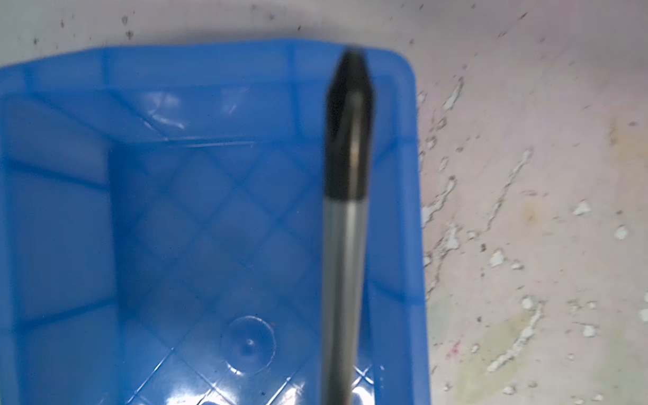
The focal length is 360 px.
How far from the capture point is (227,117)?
0.488 ft

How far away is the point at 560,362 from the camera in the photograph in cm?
16.9

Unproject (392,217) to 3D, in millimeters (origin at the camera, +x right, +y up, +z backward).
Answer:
(23, -5, -119)

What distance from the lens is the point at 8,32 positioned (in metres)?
0.171

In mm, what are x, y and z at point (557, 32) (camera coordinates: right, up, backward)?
(114, 76, -180)

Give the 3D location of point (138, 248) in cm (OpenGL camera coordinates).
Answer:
(-8.6, -2.1, -16.5)

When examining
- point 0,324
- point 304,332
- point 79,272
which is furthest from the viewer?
point 304,332

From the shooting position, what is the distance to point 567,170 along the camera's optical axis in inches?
6.89

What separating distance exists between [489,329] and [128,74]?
18.0cm

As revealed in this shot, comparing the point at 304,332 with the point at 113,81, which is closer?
the point at 113,81

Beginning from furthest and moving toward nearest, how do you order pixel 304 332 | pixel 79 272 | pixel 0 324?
pixel 304 332
pixel 79 272
pixel 0 324

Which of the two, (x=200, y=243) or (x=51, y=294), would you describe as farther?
(x=200, y=243)

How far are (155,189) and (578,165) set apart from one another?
0.204 metres

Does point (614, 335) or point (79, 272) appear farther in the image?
point (614, 335)

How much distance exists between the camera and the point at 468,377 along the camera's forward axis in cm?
16.7

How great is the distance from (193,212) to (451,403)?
0.497ft

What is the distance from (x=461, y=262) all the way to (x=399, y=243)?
7.3 centimetres

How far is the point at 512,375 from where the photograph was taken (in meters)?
0.168

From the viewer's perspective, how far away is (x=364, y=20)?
0.177 meters

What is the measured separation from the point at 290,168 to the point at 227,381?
0.322 ft

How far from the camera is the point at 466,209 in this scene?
172mm

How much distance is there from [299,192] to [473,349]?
110mm

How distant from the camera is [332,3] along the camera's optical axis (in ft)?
0.579
